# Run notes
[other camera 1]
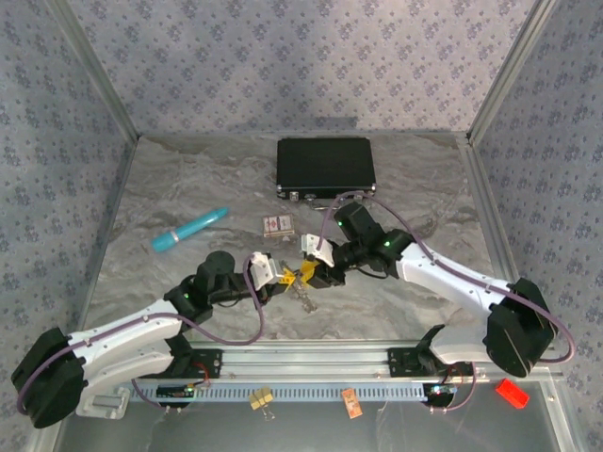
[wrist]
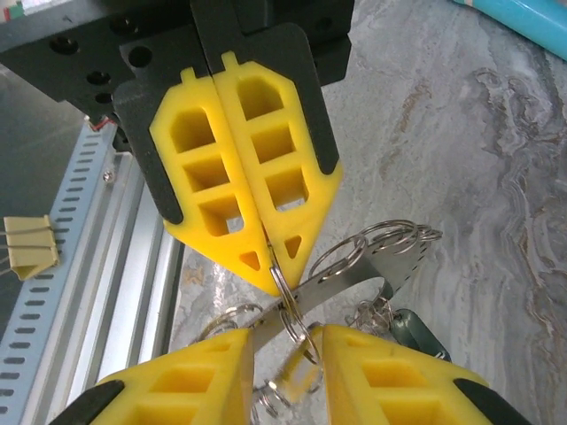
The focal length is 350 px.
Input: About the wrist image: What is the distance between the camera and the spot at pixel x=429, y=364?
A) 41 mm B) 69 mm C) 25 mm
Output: B)
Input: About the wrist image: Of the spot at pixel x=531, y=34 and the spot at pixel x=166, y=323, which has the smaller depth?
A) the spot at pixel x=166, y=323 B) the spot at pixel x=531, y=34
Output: A)
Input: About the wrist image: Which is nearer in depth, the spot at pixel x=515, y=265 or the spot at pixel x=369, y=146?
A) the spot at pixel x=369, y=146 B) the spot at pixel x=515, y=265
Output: B)
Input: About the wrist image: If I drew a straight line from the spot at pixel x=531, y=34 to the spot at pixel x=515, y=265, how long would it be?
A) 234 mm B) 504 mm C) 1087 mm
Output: A)
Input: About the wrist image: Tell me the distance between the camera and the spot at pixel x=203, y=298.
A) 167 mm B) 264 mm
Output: B)
